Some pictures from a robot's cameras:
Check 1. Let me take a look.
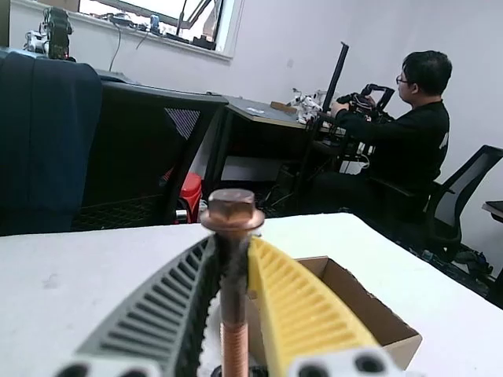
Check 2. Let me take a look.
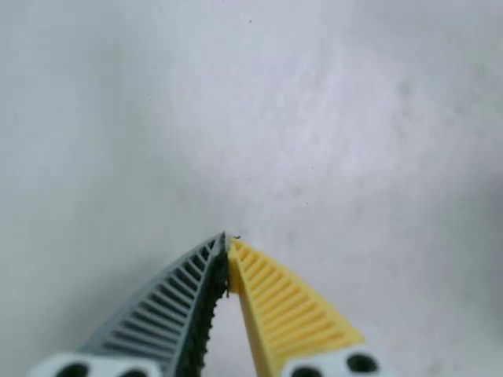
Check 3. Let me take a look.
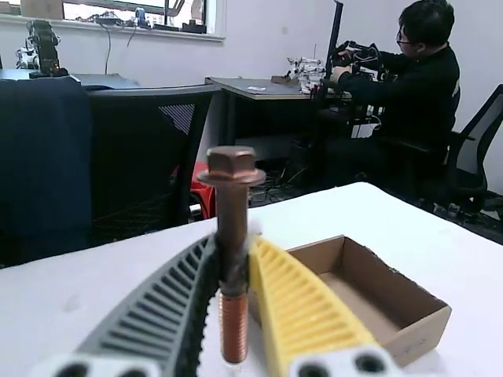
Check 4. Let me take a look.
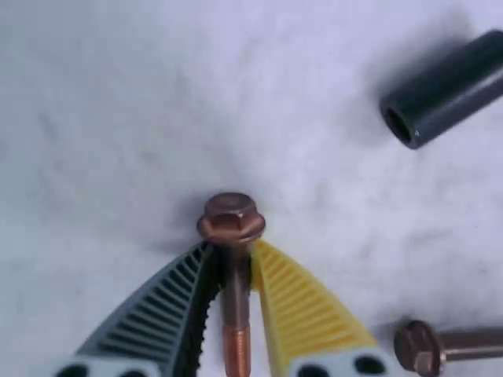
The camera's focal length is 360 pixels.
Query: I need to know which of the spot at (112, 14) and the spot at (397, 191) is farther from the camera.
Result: The spot at (397, 191)
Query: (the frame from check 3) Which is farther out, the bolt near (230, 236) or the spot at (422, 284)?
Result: The spot at (422, 284)
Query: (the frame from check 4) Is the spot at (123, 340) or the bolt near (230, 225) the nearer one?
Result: The spot at (123, 340)
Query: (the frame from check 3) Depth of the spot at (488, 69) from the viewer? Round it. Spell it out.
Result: Six feet
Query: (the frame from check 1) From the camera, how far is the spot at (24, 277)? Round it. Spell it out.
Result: One foot
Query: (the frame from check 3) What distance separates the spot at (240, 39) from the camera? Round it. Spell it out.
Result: Seven feet
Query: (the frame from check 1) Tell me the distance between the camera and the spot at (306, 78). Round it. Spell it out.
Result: Eight feet
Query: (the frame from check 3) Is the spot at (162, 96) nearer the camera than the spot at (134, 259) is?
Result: No
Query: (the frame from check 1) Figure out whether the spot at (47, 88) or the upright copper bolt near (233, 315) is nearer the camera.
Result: The upright copper bolt near (233, 315)
